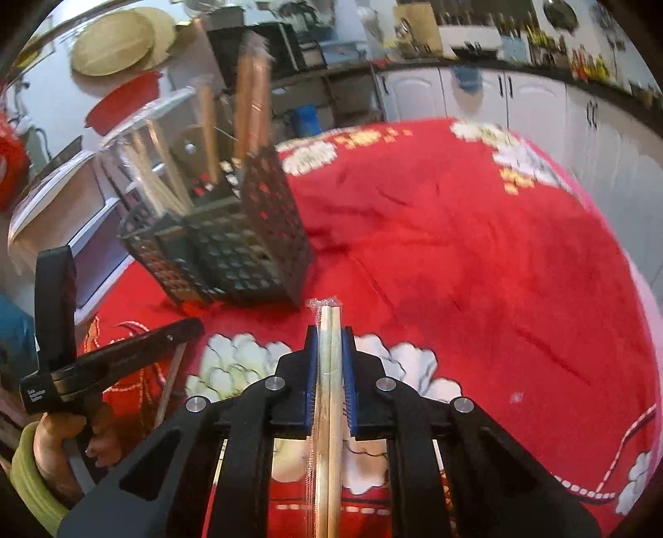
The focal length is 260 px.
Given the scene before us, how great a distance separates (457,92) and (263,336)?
167.1 cm

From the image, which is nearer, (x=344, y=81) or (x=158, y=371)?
(x=158, y=371)

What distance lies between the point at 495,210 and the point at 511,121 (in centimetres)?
150.3

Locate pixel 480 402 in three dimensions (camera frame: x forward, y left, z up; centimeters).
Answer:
(11.4, -8.8, -7.6)

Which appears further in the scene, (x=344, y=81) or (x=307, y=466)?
(x=344, y=81)

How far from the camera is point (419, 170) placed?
0.305 meters

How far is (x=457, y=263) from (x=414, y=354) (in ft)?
0.264

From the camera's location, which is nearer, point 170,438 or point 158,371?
point 170,438

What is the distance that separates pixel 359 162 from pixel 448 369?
0.327m

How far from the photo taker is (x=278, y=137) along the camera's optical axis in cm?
84.3

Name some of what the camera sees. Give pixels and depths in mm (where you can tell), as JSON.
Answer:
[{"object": "caddy", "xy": [232, 248], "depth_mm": 183}, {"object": "red basin", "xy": [124, 99]}]

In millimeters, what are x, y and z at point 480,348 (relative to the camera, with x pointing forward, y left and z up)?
(137, -97, -49)

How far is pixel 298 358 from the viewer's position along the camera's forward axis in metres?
0.095

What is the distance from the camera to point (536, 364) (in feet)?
0.369

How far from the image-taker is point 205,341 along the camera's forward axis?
0.673 ft

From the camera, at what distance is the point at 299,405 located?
0.071 m

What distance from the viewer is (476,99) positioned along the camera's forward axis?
1067 millimetres

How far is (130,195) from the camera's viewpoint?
539 mm
